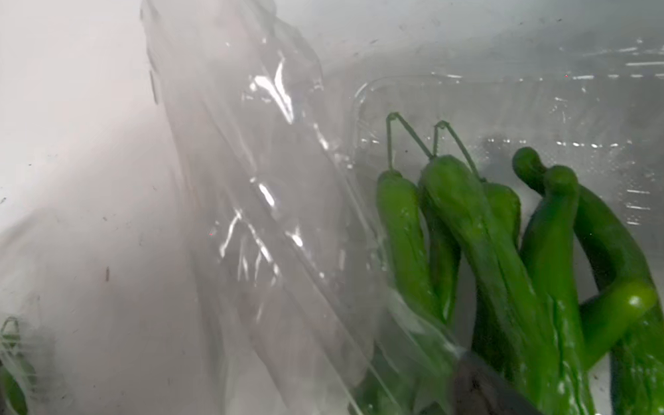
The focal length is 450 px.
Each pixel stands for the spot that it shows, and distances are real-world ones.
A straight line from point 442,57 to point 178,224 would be 6.6 inches long.
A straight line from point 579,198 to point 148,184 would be 8.2 inches long.
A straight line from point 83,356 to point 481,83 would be 10.2 inches long.
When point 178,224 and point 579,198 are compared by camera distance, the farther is point 178,224.
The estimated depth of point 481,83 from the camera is 9.6 inches.
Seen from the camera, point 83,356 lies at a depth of 9.7 inches.
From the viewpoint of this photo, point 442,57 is 9.8 inches away.
